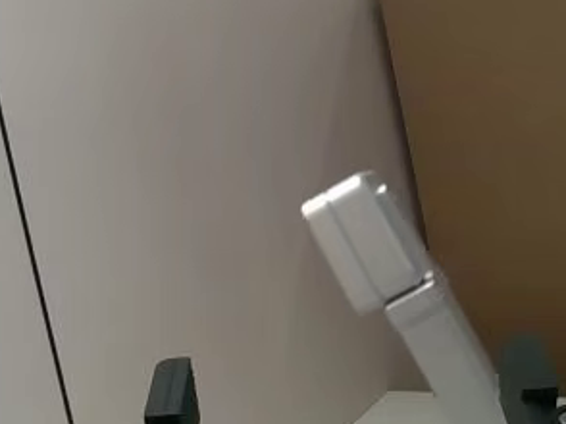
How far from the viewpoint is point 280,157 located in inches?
32.08

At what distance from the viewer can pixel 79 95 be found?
609 millimetres

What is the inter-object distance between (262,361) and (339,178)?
24.5 cm

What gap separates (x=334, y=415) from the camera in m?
0.858

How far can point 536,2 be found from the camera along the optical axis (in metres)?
0.905

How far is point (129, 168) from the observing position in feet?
2.118

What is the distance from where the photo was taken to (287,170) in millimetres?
823

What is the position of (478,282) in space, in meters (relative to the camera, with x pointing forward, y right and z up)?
(1.025, 0.262, -0.092)

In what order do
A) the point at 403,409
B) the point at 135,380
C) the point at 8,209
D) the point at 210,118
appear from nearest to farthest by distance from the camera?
the point at 8,209 < the point at 135,380 < the point at 210,118 < the point at 403,409

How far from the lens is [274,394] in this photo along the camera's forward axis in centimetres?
77.8

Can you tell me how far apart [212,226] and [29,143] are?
0.207 metres

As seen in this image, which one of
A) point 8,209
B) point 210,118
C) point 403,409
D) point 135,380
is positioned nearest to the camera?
point 8,209

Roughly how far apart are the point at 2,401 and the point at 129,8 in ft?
1.084

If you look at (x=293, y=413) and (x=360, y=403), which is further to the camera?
(x=360, y=403)

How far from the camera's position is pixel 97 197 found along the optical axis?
61.8 centimetres

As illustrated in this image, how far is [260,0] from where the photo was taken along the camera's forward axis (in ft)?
2.643

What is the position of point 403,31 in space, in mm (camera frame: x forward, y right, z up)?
(1010, 164, 245)

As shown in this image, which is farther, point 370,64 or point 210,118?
point 370,64

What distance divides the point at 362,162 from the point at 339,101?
0.086 meters

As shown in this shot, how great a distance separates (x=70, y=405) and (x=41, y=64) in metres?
0.256

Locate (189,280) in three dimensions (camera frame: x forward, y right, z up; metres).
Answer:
(0.694, -0.083, -0.059)

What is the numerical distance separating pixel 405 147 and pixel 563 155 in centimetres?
21.6

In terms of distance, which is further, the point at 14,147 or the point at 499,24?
the point at 499,24
